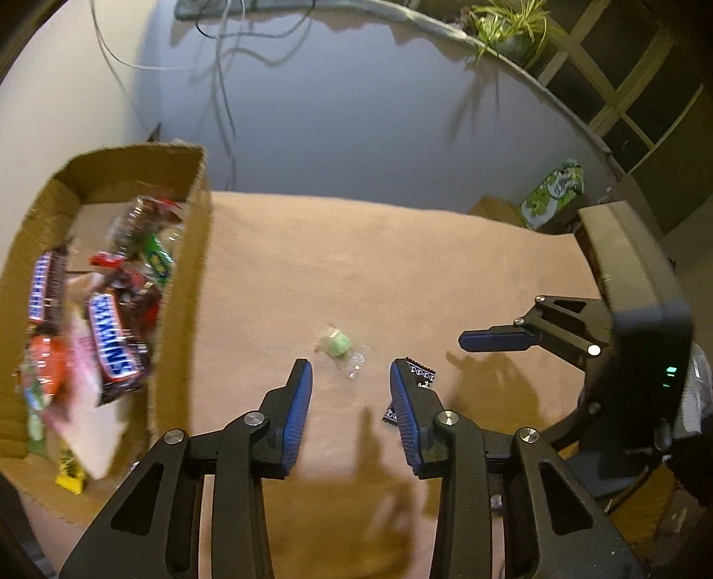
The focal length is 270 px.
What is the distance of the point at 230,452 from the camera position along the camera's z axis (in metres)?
0.061

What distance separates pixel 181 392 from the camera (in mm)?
145

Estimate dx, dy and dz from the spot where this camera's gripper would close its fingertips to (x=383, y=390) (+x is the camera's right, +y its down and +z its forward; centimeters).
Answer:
(2.3, 3.3, 5.8)

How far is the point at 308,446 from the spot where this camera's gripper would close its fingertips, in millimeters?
73

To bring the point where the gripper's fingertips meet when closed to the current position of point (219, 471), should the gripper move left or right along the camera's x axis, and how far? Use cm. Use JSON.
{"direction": "left", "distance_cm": 3.3}

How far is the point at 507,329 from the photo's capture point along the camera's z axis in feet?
0.567

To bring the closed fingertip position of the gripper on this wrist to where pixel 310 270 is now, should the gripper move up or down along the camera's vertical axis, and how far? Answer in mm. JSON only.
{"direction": "up", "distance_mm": 55}

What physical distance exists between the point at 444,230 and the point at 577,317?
0.176m

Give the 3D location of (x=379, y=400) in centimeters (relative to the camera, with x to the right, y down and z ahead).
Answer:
(1.9, 7.3, 18.4)

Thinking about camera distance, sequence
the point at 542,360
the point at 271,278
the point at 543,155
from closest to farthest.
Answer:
the point at 271,278 < the point at 542,360 < the point at 543,155

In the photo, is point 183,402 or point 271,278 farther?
point 271,278

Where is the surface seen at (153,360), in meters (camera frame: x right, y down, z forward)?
(-0.090, 0.029, 0.099)

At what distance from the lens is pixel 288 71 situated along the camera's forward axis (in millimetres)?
397

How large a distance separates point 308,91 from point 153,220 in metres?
0.470

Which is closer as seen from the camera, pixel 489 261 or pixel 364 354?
pixel 364 354

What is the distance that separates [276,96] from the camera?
1.464 feet

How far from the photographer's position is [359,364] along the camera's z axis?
192 mm

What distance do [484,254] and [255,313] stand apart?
24.9 centimetres

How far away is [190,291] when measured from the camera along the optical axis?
169 mm

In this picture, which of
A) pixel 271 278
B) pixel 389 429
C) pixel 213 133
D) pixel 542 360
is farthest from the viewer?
pixel 213 133

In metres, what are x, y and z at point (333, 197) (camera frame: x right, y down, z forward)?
(-0.052, -0.284, 0.747)

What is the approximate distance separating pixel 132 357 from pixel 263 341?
91 mm

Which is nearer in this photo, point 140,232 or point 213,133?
point 140,232

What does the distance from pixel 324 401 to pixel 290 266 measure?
103mm

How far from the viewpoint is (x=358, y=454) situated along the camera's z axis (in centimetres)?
16.3

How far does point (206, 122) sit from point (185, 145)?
461 millimetres

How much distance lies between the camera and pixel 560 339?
0.134 metres
